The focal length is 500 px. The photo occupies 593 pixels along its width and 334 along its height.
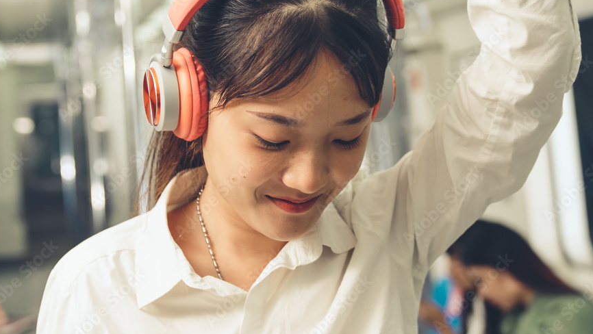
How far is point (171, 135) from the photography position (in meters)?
1.00

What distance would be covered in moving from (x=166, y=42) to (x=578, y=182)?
2113 millimetres

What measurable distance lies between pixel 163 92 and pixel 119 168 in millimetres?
2455

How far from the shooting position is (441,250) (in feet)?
3.20

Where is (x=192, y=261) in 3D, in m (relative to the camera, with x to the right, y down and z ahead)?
(-0.20, 0.18, 0.94)

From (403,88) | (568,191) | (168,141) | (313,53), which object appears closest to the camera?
(313,53)

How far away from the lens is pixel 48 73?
3.11 metres

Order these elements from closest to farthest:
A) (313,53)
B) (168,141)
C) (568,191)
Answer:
(313,53) → (168,141) → (568,191)

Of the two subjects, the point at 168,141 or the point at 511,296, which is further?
the point at 511,296

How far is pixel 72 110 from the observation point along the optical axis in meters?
3.21

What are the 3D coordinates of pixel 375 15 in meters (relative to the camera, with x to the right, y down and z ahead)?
(0.13, -0.26, 0.85)

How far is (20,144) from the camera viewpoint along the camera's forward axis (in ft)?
10.1

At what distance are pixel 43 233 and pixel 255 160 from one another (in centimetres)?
281

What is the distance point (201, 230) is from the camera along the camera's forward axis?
997 mm

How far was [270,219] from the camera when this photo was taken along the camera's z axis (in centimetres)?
82

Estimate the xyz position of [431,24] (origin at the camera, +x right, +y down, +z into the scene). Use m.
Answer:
(0.72, -0.76, 2.69)

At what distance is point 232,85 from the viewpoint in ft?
2.56

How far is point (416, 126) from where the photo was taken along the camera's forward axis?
9.16 feet

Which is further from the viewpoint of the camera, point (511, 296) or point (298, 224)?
point (511, 296)

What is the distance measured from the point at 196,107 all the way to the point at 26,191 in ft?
8.90

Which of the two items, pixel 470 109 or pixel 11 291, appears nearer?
pixel 470 109

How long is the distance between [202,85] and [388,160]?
6.62ft

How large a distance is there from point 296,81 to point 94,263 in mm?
473
